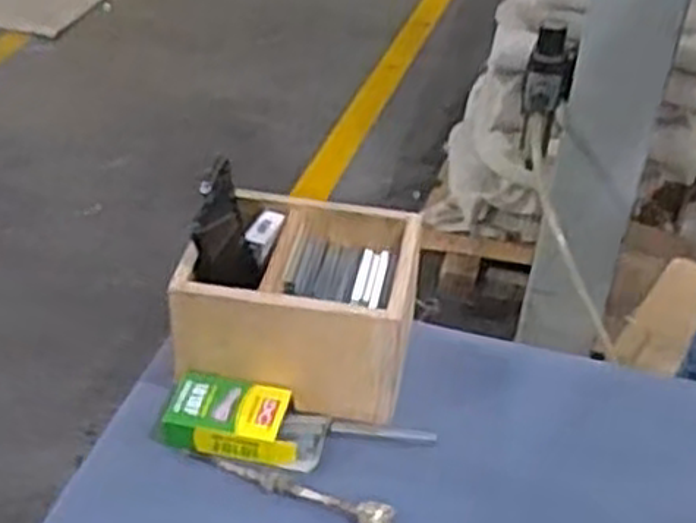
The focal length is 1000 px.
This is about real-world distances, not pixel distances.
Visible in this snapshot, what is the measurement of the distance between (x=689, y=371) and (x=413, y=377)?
1.987 ft

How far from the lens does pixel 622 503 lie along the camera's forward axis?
92.6cm

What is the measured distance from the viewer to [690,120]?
7.342 feet

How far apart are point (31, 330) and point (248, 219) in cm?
141.1

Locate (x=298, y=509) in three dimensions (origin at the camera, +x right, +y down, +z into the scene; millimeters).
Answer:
(-45, 223, 877)

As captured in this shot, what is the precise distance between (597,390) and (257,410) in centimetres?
36.1

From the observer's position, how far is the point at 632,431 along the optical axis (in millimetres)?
993

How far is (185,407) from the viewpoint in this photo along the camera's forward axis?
3.074 feet

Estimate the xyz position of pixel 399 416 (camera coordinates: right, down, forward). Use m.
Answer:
(0.050, 0.153, 0.972)

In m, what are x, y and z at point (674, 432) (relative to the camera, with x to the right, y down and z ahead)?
(0.321, 0.171, 0.995)

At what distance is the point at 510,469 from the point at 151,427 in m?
0.35

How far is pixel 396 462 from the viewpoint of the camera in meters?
0.93

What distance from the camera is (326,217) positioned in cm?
106.2

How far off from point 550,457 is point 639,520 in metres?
0.10

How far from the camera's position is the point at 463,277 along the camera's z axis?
7.872 feet

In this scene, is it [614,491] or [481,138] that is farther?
[481,138]

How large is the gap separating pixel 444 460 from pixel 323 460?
0.375ft

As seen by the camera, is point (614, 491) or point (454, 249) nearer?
point (614, 491)

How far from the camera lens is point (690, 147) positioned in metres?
2.26

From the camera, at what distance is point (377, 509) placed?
85.8 cm
